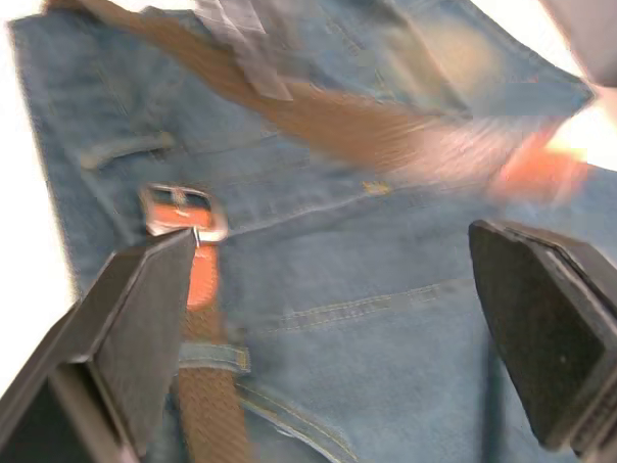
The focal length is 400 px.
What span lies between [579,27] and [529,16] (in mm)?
62

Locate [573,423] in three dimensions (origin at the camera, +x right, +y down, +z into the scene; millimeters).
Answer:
(44, 32, 66)

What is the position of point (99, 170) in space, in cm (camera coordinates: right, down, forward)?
(-12.0, -3.5, 23.0)

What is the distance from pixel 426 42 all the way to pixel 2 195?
0.357m

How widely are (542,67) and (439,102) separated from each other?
6.28 inches

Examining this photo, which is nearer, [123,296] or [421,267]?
[123,296]

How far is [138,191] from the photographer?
0.227m

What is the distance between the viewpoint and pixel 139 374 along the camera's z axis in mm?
70

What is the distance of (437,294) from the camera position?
24.4 cm

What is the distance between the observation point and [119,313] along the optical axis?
2.55 inches

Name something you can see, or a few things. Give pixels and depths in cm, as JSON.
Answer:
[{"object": "buckle", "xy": [183, 213], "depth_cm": 21.5}]

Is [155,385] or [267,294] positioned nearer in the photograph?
[155,385]

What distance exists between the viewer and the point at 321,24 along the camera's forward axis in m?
0.353

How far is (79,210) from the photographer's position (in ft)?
0.717

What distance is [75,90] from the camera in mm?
250

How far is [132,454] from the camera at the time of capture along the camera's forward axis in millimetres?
69

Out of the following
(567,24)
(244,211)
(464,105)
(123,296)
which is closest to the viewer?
(123,296)

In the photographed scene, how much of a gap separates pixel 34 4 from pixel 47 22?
0.048 m
